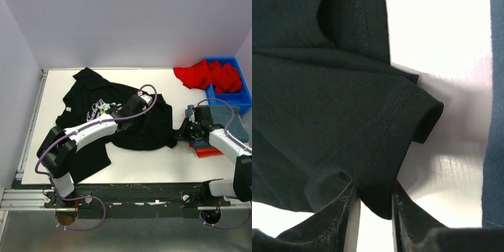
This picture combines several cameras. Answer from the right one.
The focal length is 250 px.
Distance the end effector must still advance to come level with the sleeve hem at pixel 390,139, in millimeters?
15 mm
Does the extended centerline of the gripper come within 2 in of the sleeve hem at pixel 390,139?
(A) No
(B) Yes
B
